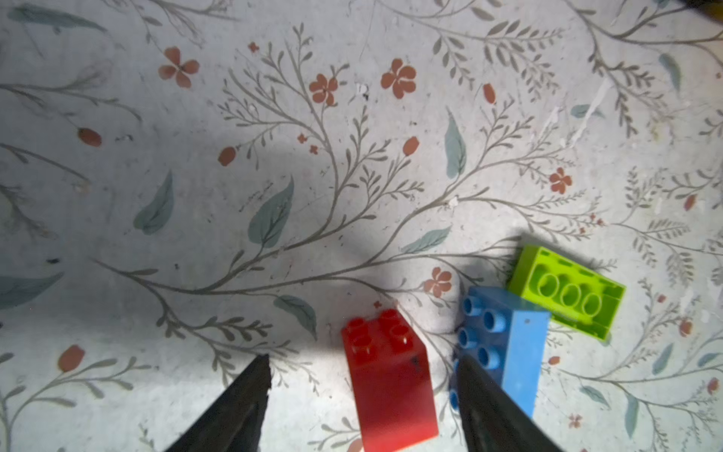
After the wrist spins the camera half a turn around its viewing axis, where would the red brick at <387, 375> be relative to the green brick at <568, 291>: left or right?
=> right
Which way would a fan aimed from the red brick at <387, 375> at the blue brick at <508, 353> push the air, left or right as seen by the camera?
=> right
